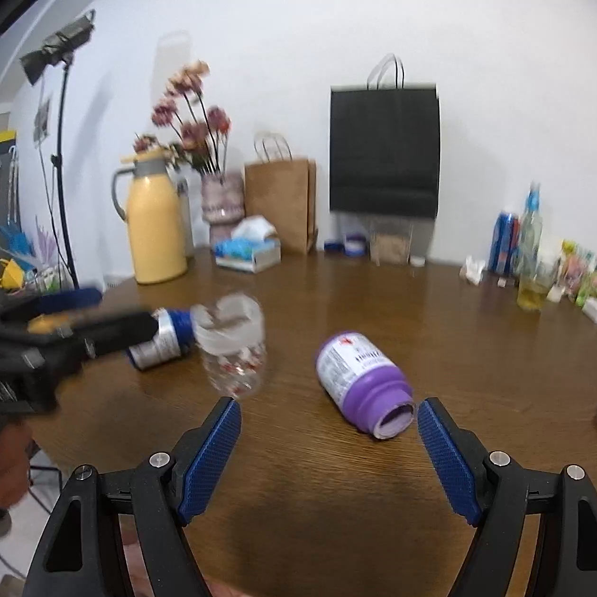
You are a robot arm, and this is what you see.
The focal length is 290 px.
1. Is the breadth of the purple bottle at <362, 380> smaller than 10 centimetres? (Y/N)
Y.
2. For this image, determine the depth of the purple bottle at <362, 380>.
22.9 centimetres.
